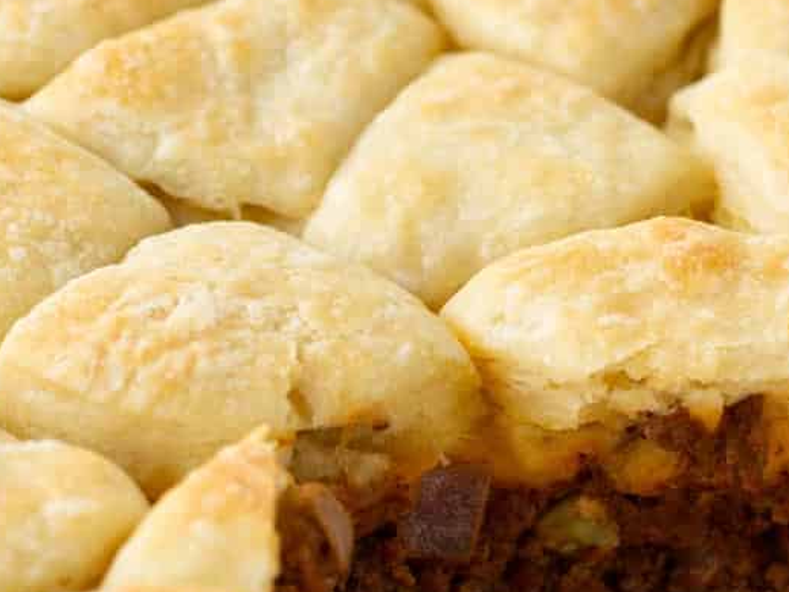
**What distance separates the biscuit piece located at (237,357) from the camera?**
around 58.1 cm

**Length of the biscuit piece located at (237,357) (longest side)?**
around 5.8 cm

